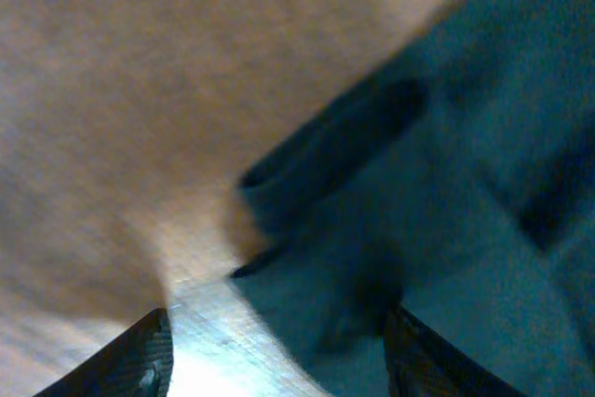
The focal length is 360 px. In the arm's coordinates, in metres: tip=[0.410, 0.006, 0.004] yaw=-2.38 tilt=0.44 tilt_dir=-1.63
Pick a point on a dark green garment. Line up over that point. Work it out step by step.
Dark green garment: pixel (440, 200)
Spot straight below the gripper: (265, 308)
Offset right in the image ≈ 0.050 m
Offset up in the image ≈ 0.032 m
Image right, in the arm's axes = (cos(yaw), sin(yaw)) = (cos(-2.38), sin(-2.38)) = (-0.724, -0.690)
Image up, in the arm's axes = (-sin(yaw), cos(yaw)) = (0.690, -0.724)
Move = offset right × image right + offset up × image up = 0.050 × (-0.724, -0.690) + 0.032 × (0.690, -0.724) = (-0.014, -0.058) m
Goal = tip + move = (0.410, 0.006) + (-0.014, -0.058) = (0.396, -0.052) m
Length of the move = √((-0.014)² + (-0.058)²) = 0.060 m
Lined up before moving (within 0.02 m)? 0.060 ≥ 0.02, so no
